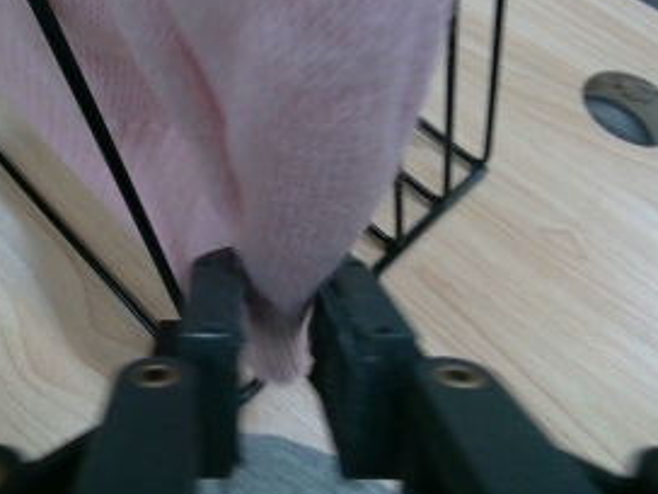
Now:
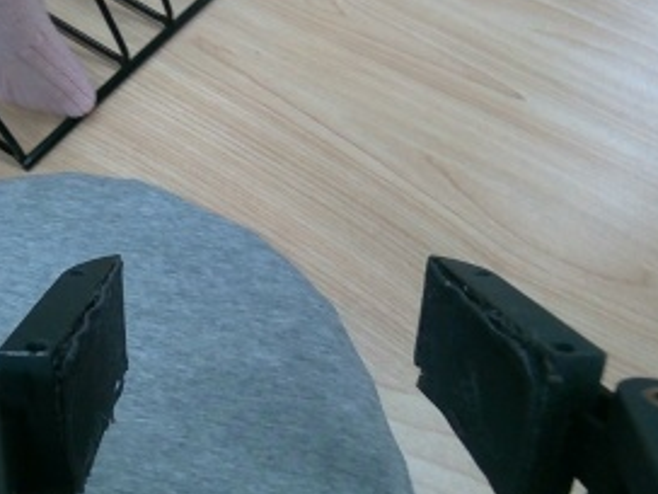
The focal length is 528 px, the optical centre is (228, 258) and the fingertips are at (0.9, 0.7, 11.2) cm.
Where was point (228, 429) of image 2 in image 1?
out of view
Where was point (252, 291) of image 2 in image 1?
out of view
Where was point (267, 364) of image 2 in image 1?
out of view
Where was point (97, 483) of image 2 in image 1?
out of view
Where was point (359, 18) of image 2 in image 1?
[603, 265]
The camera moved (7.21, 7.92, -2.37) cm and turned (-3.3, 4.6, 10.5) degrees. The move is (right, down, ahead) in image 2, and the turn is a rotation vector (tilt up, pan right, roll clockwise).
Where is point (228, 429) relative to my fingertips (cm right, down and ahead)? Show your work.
Match in image 1: out of view, so can't triangulate
Depth by eye ≈ 16.5 cm
Right of the camera = (x - centre x) × depth / focal length = (228 - 228) × 16.5 / 528 = 0.0 cm
Down from the camera = (y - centre y) × depth / focal length = (429 - 258) × 16.5 / 528 = 5.3 cm
Offset = (right, down, depth) - fingertips = (0.0, 5.3, 16.5) - (0.9, 0.7, 11.2) = (-0.9, 4.6, 5.3) cm
Between the fingers? no
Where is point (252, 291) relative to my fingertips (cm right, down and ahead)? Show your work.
Match in image 1: out of view, so can't triangulate
Depth by eye ≈ 18.1 cm
Right of the camera = (x - centre x) × depth / focal length = (252 - 228) × 18.1 / 528 = 0.8 cm
Down from the camera = (y - centre y) × depth / focal length = (291 - 258) × 18.1 / 528 = 1.1 cm
Offset = (right, down, depth) - fingertips = (0.8, 1.1, 18.1) - (0.9, 0.7, 11.2) = (-0.1, 0.4, 6.9) cm
Between the fingers? no
